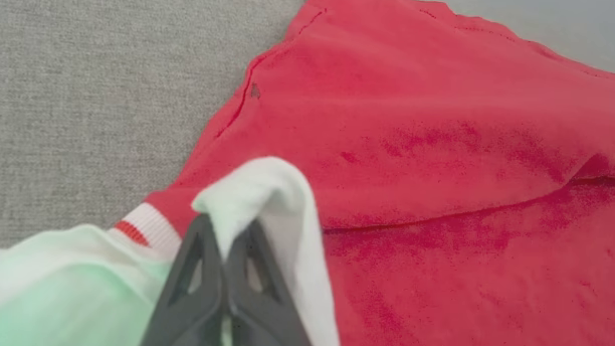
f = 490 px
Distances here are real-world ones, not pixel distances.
distance pixel (117, 106) to pixel (20, 161) = 41 mm
camera-to-pixel (517, 170) distance = 209 mm
pixel (434, 204) z distance from camera = 183 mm
pixel (20, 161) compared to pixel (205, 262), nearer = Pixel (205, 262)
pixel (222, 282) z-depth = 79 mm
pixel (265, 106) depth = 179 mm
pixel (434, 204) to pixel (205, 262) straight line = 117 mm
